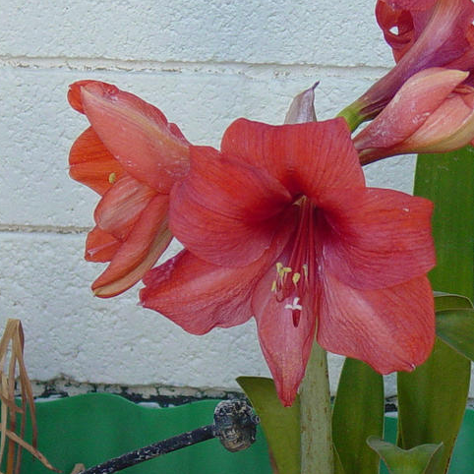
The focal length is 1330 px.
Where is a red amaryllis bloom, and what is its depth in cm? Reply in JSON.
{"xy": [298, 252], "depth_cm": 67.0}
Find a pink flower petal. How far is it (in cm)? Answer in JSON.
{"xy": [298, 153], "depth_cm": 62.4}
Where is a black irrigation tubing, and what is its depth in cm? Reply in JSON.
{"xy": [221, 428], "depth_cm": 78.3}
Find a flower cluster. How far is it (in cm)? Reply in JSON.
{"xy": [308, 191], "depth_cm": 64.5}
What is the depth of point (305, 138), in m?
0.619
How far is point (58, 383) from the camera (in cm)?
115.5
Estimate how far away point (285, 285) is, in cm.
66.6
